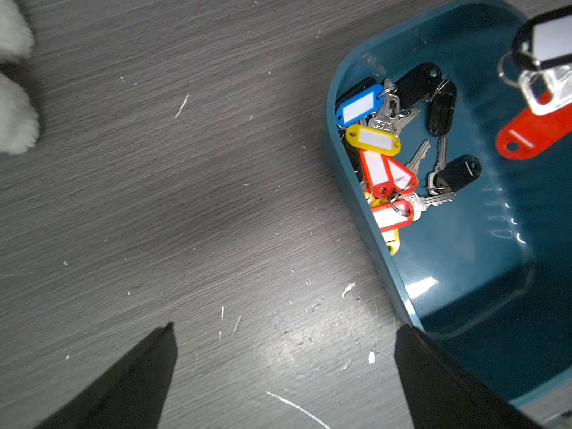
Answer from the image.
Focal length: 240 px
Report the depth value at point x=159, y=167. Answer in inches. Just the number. 8.1
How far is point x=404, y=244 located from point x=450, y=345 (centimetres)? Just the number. 8.4
